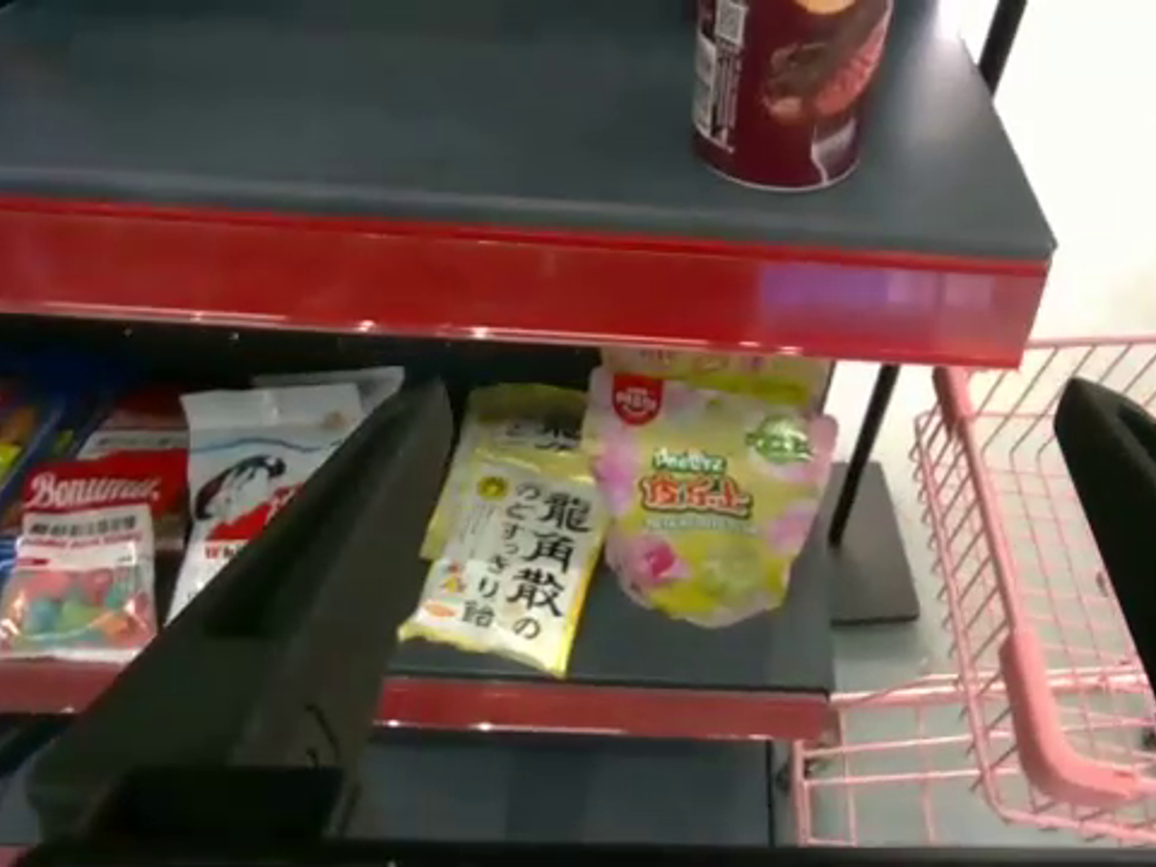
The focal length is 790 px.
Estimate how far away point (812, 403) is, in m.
0.58
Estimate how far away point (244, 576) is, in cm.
8.1
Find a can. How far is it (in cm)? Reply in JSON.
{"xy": [791, 51], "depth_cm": 25.6}
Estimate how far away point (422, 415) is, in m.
0.11
